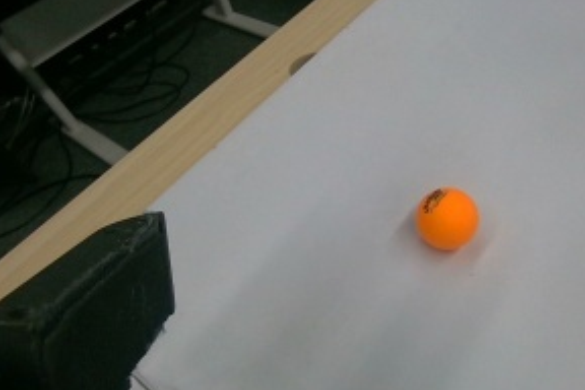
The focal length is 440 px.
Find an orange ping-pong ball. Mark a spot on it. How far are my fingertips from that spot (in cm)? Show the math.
Where the fingertips would meet: pixel (384, 228), depth ≈ 11.4 cm
Orange ping-pong ball: pixel (447, 212), depth ≈ 27.7 cm
Forward = object depth - fingertip depth = 27.7 - 11.4 = 16.3 cm
Right of the fingertips ≈ 5.3 cm
Down from the fingertips ≈ 0.1 cm
Distance = sqrt(forward^2 + right^2 + down^2) = sqrt(16.3^2 + 5.3^2 + 0.1^2) = 17.1 cm
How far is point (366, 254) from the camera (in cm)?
31.5
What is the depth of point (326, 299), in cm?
29.8
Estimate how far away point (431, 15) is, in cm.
48.7
